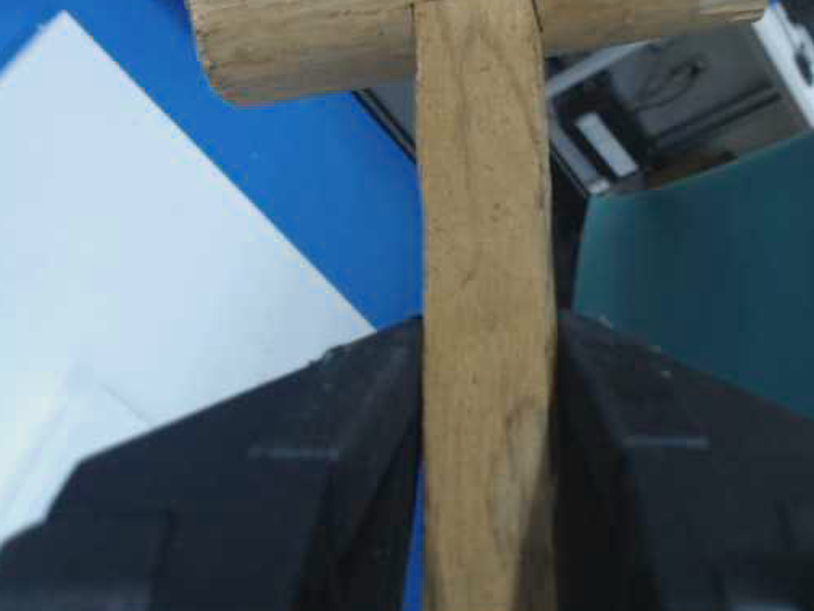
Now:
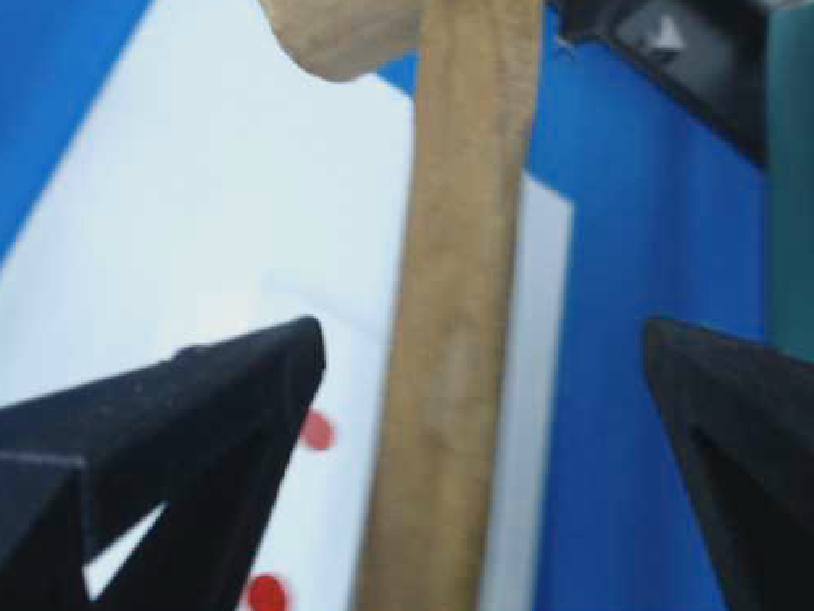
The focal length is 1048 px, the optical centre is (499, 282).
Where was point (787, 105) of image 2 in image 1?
[595, 283]
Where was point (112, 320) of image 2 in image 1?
out of view
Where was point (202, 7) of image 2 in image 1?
[69, 74]
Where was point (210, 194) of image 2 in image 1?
[46, 265]
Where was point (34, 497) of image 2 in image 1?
on the gripper
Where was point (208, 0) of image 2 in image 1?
[77, 69]
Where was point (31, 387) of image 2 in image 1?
out of view
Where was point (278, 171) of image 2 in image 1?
[118, 255]
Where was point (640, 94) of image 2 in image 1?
hidden
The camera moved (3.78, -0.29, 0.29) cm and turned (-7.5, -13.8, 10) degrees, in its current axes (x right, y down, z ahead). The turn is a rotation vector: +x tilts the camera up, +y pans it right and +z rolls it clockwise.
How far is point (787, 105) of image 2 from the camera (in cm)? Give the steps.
Same point in image 1: (595, 283)
Lens distortion: small
Without the rotation = (595, 283) rotated by (7.5, 13.8, -10) degrees = (848, 101)
Parallax in x = 848 - 787 = 61 px
Pixels from centre = 848 - 499 = 349 px
Depth = (focal length · move right - pixels from centre · move ahead) / parallax = (1048 · 3.78 - 349 · 0.29) / 61 = (3961.44 - 101.21) / 61 = 3860.23 / 61 = 63.3 cm
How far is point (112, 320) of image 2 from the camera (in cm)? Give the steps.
Same point in image 1: out of view, so can't triangulate
Estimated depth ≈ 35.0 cm
